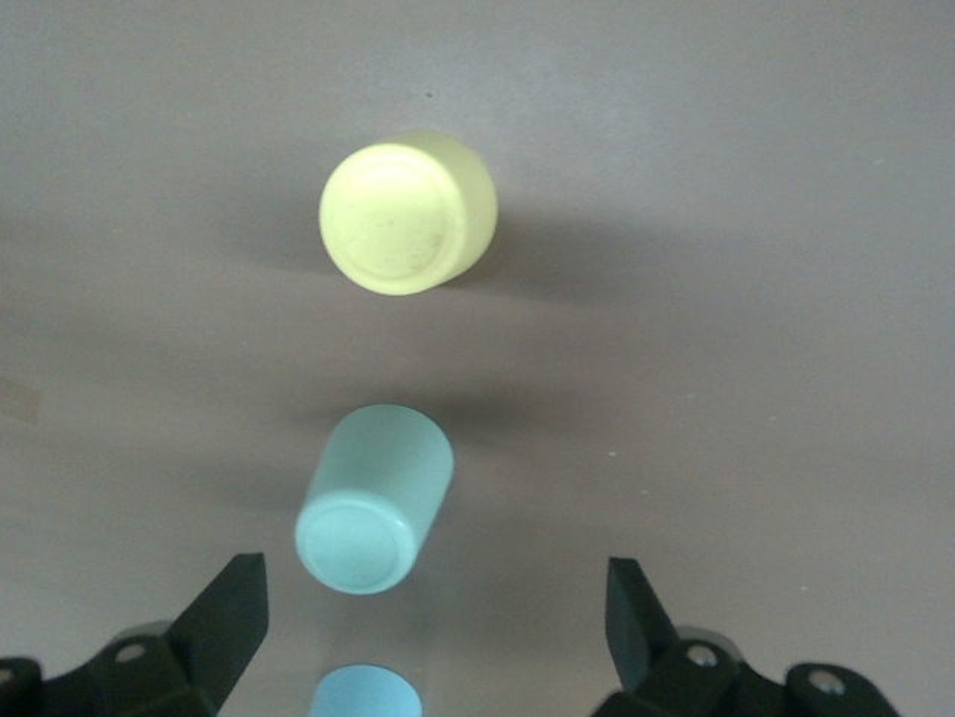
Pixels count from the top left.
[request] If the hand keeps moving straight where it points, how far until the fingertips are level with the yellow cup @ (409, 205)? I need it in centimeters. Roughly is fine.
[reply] 6 centimetres
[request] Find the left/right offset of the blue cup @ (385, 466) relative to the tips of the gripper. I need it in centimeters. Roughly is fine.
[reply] 3 centimetres to the left
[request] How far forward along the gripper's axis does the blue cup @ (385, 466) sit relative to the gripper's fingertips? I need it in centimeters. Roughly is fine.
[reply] 11 centimetres
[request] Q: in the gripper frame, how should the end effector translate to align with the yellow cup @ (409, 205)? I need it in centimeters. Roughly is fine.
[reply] 1 centimetre to the left, then 11 centimetres up
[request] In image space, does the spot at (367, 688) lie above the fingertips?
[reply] no
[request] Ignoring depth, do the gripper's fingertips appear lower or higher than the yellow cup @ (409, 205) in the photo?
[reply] lower
